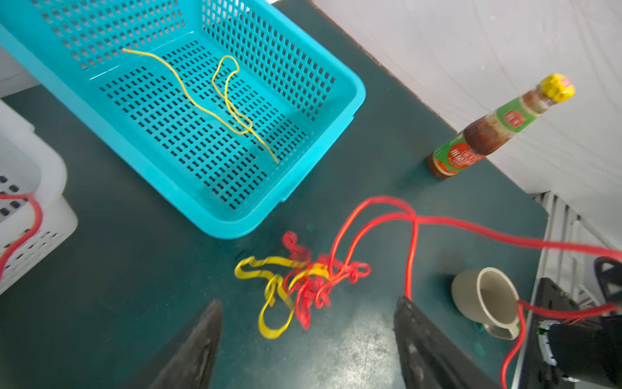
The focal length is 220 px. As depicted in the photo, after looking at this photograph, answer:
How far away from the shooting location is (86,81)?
0.294 m

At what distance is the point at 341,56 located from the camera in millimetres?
472

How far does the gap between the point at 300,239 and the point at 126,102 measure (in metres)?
0.301

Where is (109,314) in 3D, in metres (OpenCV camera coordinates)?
(-0.199, 0.120, 0.219)

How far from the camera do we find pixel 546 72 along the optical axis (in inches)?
14.94

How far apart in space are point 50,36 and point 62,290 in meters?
0.265

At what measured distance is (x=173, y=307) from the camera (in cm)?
23.5

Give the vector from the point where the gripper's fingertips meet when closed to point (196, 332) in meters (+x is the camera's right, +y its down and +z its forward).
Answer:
(-0.038, -0.003, -0.017)

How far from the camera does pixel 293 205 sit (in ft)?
1.034

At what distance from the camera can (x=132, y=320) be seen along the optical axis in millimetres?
222

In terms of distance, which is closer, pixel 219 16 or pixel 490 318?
pixel 490 318

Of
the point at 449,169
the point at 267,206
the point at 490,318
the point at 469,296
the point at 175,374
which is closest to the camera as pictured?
the point at 175,374

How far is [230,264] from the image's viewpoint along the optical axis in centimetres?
26.5

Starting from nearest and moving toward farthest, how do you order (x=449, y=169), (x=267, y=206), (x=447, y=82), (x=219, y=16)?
(x=267, y=206)
(x=219, y=16)
(x=449, y=169)
(x=447, y=82)

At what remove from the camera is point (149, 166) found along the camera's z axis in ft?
0.601

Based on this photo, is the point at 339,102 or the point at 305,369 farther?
the point at 339,102

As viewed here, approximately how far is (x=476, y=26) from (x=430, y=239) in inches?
14.81

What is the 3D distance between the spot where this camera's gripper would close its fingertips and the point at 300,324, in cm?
19.5

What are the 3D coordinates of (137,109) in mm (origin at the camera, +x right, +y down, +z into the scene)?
(-236, -101, 305)

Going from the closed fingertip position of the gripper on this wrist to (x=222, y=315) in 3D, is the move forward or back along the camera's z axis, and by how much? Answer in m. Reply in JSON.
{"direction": "forward", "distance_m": 0.149}

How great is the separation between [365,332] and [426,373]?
0.761 feet

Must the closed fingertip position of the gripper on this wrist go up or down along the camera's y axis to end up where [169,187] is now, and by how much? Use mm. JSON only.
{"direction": "up", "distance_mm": 50}

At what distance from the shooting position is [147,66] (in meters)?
0.335

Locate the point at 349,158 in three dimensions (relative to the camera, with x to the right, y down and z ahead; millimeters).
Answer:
(72, -45, 373)

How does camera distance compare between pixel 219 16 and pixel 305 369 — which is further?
pixel 219 16

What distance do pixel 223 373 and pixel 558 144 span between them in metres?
0.660

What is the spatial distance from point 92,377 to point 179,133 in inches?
10.23
